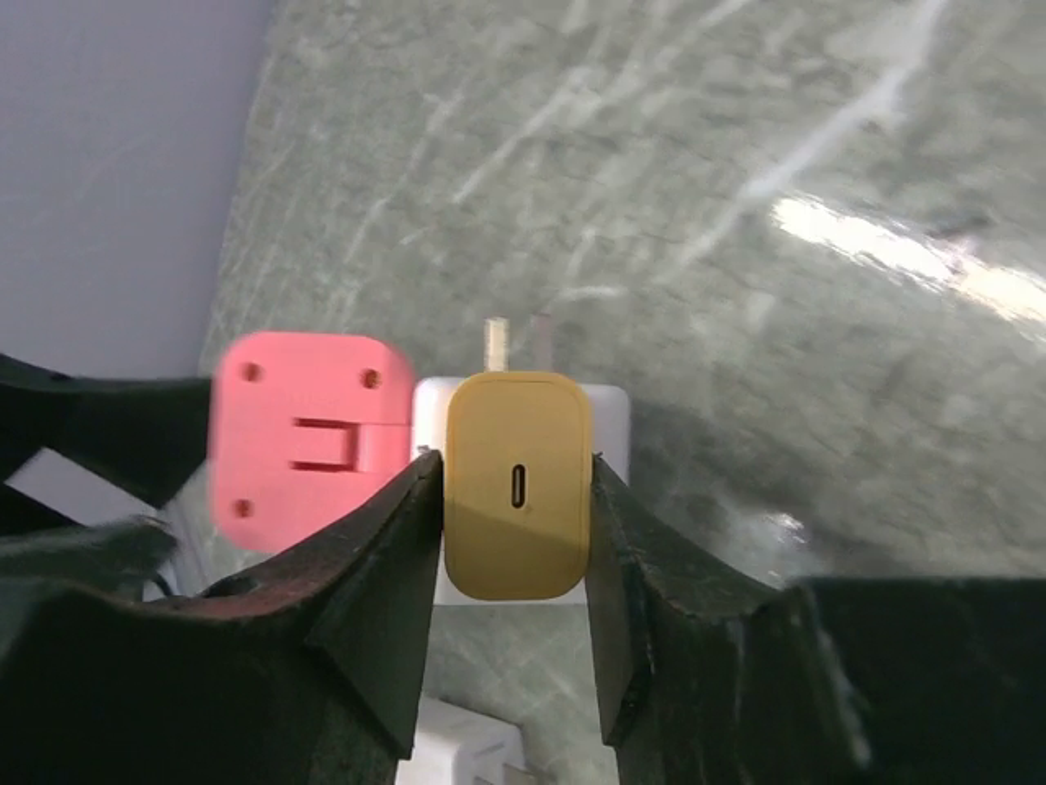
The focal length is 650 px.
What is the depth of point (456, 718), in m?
0.243
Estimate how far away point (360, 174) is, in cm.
34.9
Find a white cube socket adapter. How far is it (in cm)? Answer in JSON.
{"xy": [612, 408], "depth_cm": 16.9}
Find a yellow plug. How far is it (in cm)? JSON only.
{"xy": [517, 489], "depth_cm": 12.3}
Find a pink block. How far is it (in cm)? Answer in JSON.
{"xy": [311, 409], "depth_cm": 19.2}
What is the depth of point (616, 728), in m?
0.086
